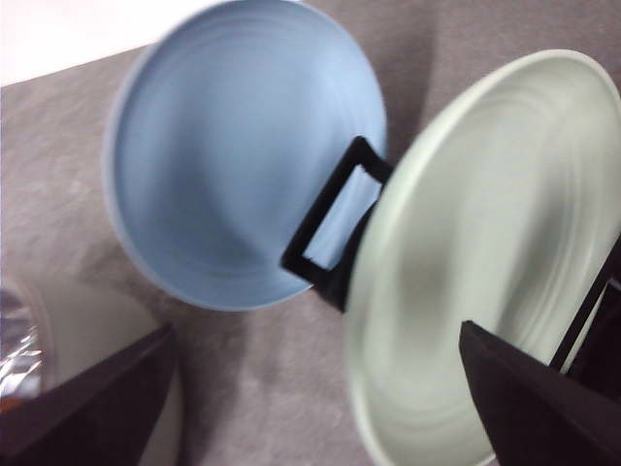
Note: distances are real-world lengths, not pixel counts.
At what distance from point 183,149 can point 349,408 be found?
213 millimetres

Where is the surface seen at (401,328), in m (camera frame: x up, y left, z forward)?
(-0.042, -0.035, 0.189)

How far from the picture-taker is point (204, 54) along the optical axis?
259 mm

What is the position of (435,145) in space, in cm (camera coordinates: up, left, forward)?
(2.8, -3.7, 14.0)

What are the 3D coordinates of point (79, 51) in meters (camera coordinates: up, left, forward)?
(0.254, 0.339, 0.624)

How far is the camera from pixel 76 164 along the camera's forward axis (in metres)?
0.562

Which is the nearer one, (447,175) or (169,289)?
(447,175)

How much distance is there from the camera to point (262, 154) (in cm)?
30.9

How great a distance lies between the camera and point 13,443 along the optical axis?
6.5 centimetres

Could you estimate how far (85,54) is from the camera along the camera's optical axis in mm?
626

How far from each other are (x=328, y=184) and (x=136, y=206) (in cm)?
12.1

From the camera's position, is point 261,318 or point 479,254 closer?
point 479,254

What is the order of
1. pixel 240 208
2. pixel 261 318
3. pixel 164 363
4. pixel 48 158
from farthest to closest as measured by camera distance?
1. pixel 48 158
2. pixel 261 318
3. pixel 240 208
4. pixel 164 363

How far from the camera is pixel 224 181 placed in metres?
0.297

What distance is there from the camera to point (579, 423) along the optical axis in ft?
0.235

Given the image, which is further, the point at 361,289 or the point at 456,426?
the point at 456,426

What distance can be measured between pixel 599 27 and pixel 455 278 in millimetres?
259

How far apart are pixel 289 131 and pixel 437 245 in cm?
15.8

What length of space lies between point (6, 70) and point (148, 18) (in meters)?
0.308

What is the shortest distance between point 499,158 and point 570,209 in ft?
0.213

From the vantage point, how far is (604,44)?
0.327 metres

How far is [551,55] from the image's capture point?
16.3 centimetres

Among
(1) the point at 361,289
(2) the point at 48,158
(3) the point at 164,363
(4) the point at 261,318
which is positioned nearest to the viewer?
(3) the point at 164,363
